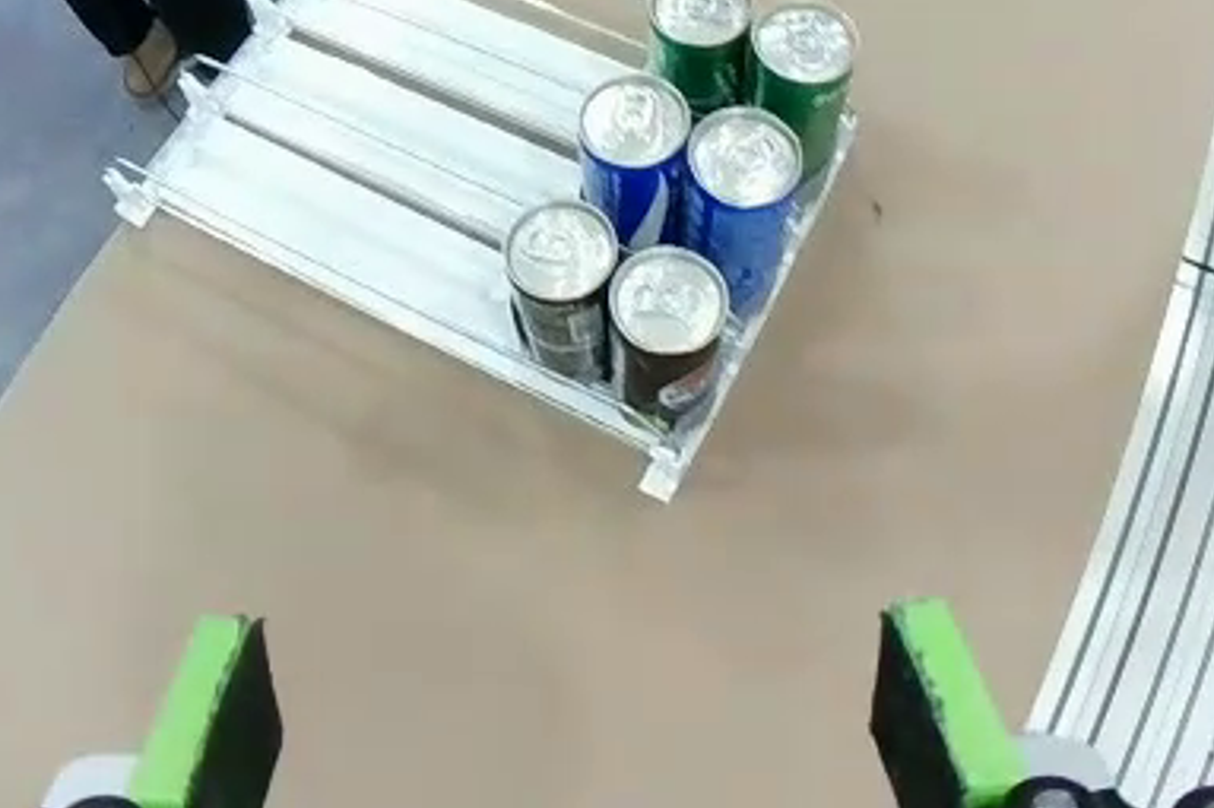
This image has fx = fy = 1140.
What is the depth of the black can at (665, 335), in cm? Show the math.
Actual size ≈ 4.6 cm
Edges: (616, 335), (721, 335)
Size in pixels = 721 - 616 = 105 px
Depth = focal length · actual size / size in pixels = 1140 · 4.6 / 105 = 49.9 cm
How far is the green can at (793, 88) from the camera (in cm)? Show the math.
Actual size ≈ 4.6 cm
Edges: (752, 88), (847, 88)
Size in pixels = 847 - 752 = 95 px
Depth = focal length · actual size / size in pixels = 1140 · 4.6 / 95 = 55.2 cm
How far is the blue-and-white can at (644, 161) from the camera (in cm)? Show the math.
Actual size ≈ 4.6 cm
Edges: (581, 161), (683, 161)
Size in pixels = 683 - 581 = 102 px
Depth = focal length · actual size / size in pixels = 1140 · 4.6 / 102 = 51.4 cm
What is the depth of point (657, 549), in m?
0.574
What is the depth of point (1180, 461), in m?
0.706
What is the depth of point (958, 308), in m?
0.623
